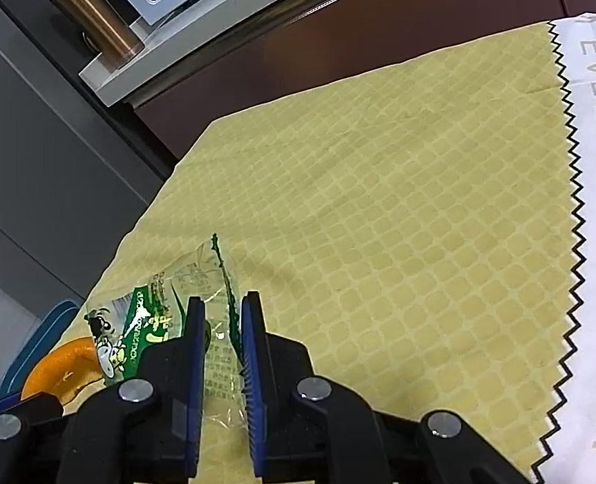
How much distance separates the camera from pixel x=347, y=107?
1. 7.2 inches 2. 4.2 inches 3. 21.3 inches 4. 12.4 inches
4
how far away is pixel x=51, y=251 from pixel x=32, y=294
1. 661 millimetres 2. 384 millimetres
2
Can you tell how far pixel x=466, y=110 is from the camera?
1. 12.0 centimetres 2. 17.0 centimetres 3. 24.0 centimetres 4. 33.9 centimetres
3
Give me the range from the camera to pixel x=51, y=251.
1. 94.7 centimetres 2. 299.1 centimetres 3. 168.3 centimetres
1
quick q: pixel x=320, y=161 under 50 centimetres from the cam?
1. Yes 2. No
1
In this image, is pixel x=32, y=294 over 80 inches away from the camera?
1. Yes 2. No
2
